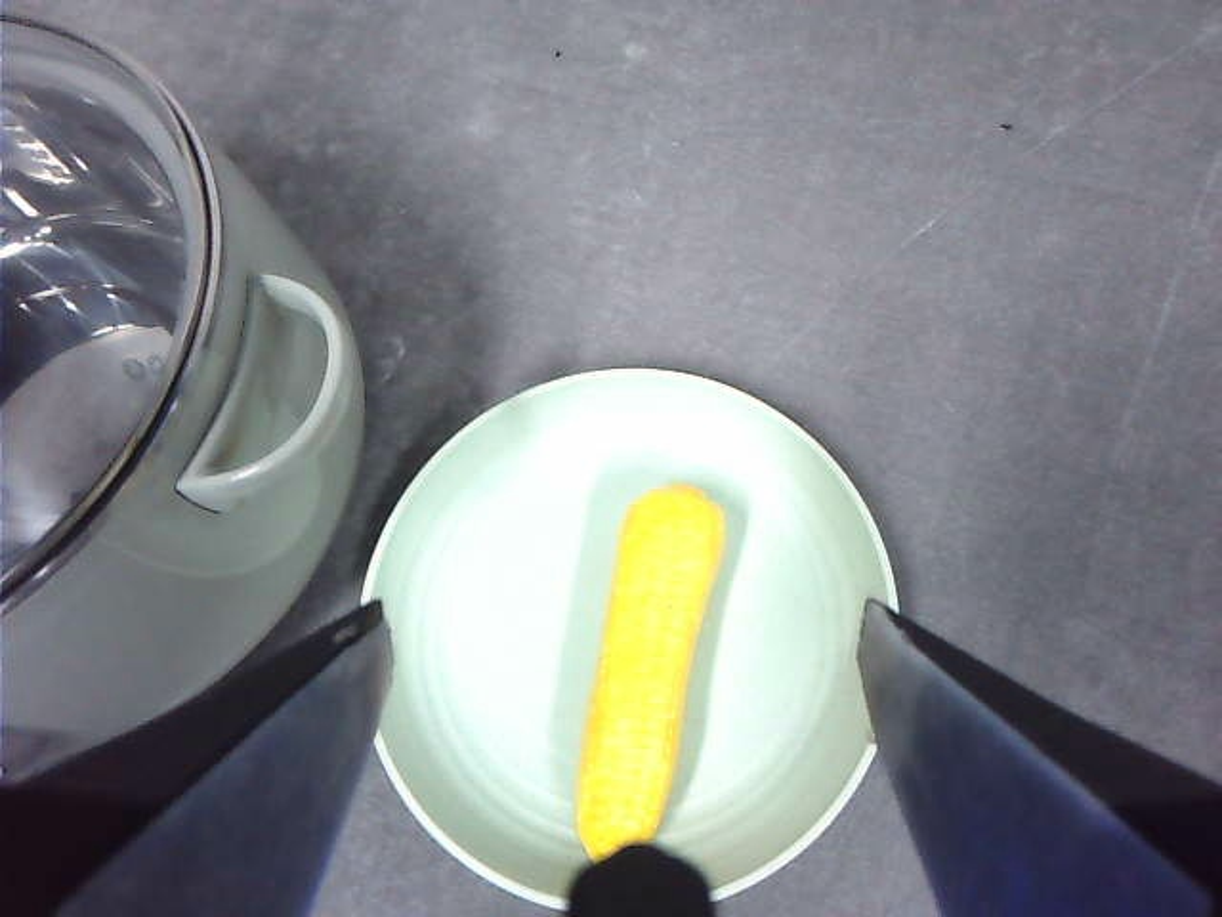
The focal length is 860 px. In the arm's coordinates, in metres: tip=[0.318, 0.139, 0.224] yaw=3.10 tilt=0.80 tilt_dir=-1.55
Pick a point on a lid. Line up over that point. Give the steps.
Lid: at (104, 228)
Going straight down, the gripper lands at: (648, 747)
Error right in the picture ≈ -0.227 m
Error up in the picture ≈ 0.200 m
Picture right, in the arm's axes = (cos(yaw), sin(yaw)) = (cos(3.10), sin(3.10)) = (-0.999, 0.042)
Picture up, in the arm's axes = (-sin(yaw), cos(yaw)) = (-0.042, -0.999)
Move = error right * picture right + error up * picture up = -0.227 * (-0.999, 0.042) + 0.200 * (-0.042, -0.999) = (0.218, -0.209) m
Target = tip + move = (0.318, 0.139) + (0.218, -0.209) = (0.536, -0.070) m
Distance to move = sqrt(0.218^2 + (-0.209)^2) = 0.302 m
Lined up before moving (within 0.02 m)? 0.302 >= 0.02, so no
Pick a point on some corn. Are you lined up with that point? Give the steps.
Corn: at (673, 535)
Going straight down, the gripper lands at: (648, 747)
Error right in the picture ≈ 0.009 m
Error up in the picture ≈ 0.072 m
Picture right, in the arm's axes = (cos(yaw), sin(yaw)) = (cos(3.10), sin(3.10)) = (-0.999, 0.042)
Picture up, in the arm's axes = (-sin(yaw), cos(yaw)) = (-0.042, -0.999)
Move = error right * picture right + error up * picture up = 0.009 * (-0.999, 0.042) + 0.072 * (-0.042, -0.999) = (-0.012, -0.072) m
Target = tip + move = (0.318, 0.139) + (-0.012, -0.072) = (0.306, 0.067) m
Distance to move = sqrt((-0.012)^2 + (-0.072)^2) = 0.073 m
Lined up (within 0.02 m)? 0.073 >= 0.02, so no
